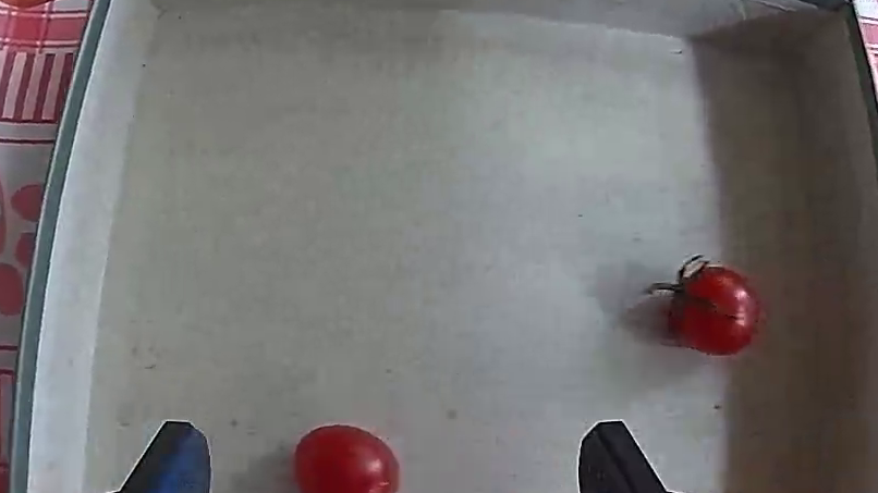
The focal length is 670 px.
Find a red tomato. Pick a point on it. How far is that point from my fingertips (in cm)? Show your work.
Where the fingertips would meet: pixel (392, 431), depth ≈ 13.1 cm
Red tomato: pixel (346, 473), depth ≈ 14.0 cm
Ahead = object depth - fingertip depth = 14.0 - 13.1 = 0.9 cm
Right of the fingertips ≈ -1.0 cm
Down from the fingertips ≈ 1.2 cm
Distance = sqrt(ahead^2 + right^2 + down^2) = sqrt(0.9^2 + (-1.0)^2 + 1.2^2) = 1.8 cm
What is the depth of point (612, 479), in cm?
9.9
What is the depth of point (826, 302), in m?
0.162
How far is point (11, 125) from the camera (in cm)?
17.9
